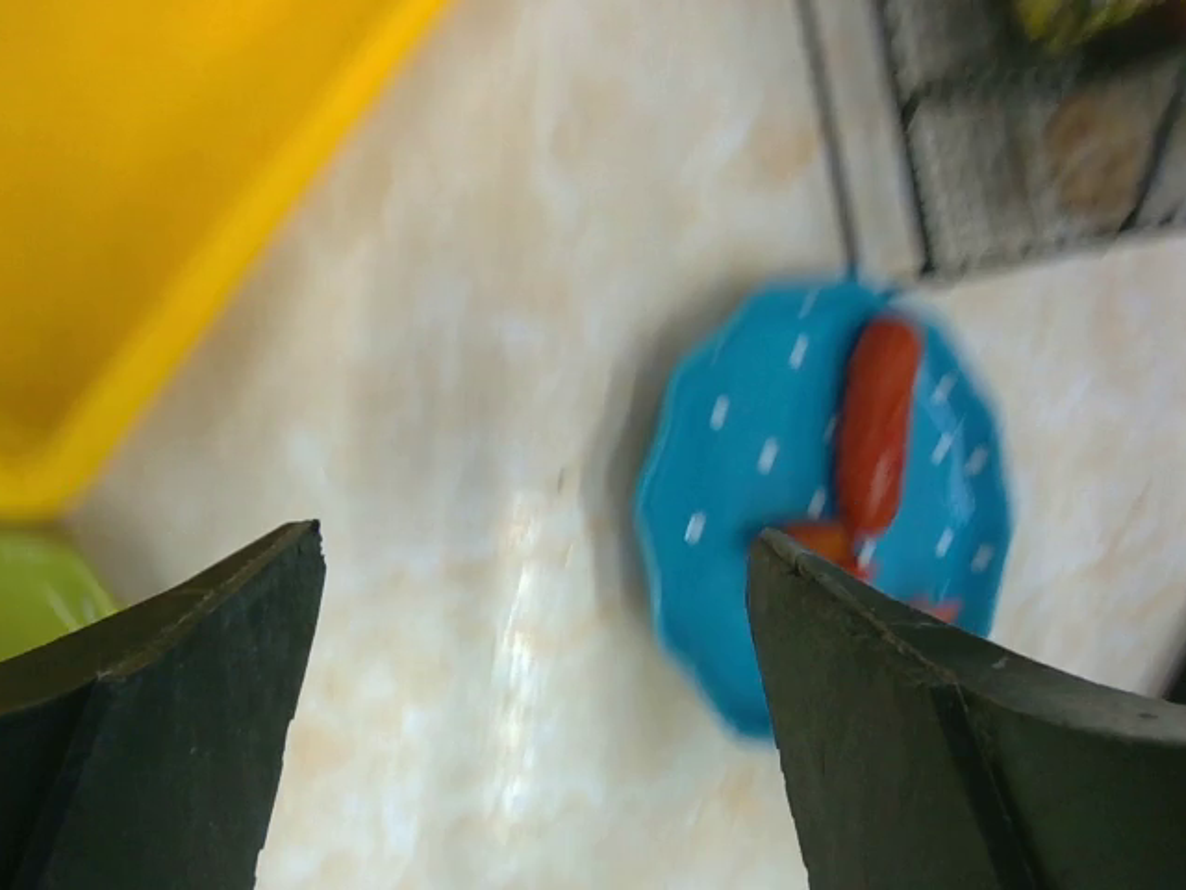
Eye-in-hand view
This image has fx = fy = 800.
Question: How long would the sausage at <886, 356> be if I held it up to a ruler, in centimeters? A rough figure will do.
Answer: 9 centimeters.

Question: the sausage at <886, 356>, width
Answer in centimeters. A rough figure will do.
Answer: 3 centimeters.

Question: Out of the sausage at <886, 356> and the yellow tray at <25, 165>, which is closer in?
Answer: The yellow tray.

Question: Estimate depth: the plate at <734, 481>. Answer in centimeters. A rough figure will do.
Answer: 32 centimeters.

